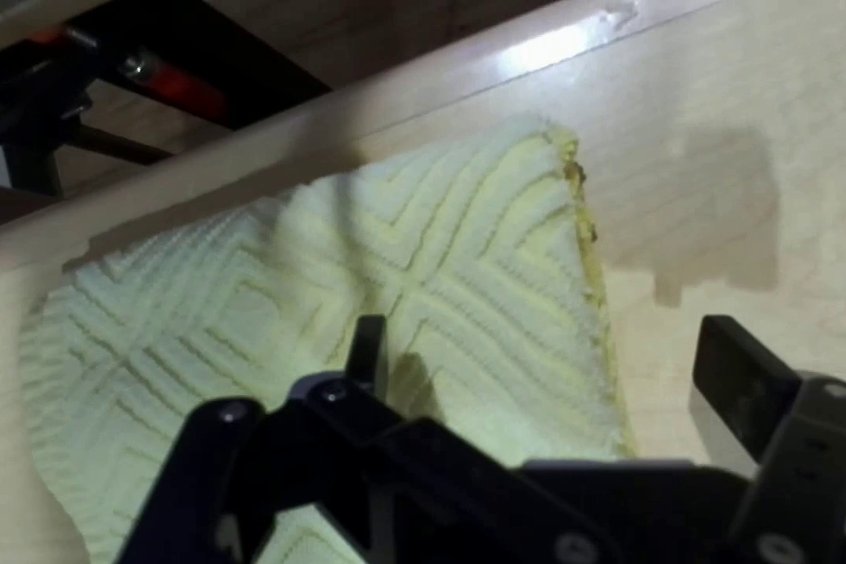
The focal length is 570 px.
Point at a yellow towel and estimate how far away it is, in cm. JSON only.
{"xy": [278, 306], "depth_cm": 19.0}
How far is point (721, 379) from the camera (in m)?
0.14
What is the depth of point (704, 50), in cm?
18.8
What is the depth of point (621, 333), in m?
0.20
